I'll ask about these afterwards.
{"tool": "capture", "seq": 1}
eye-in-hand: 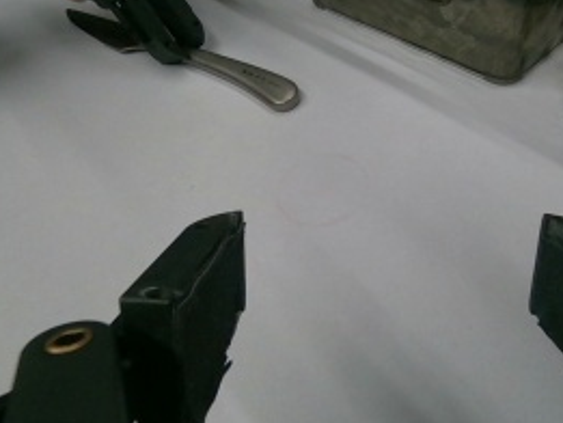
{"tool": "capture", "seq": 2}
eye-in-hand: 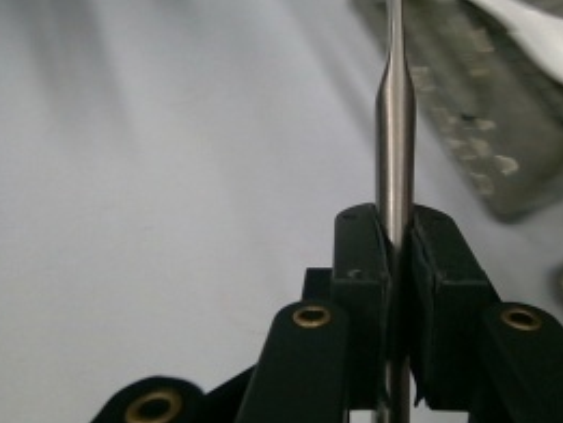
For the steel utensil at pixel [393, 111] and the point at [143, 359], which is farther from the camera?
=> point at [143, 359]
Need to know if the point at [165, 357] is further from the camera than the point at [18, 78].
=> No
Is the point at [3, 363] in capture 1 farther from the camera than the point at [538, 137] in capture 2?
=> Yes
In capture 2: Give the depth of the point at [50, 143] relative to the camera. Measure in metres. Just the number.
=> 0.242
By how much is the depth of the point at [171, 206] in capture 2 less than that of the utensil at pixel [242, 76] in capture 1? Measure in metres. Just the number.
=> 0.037
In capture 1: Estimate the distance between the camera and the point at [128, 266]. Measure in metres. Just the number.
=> 0.198
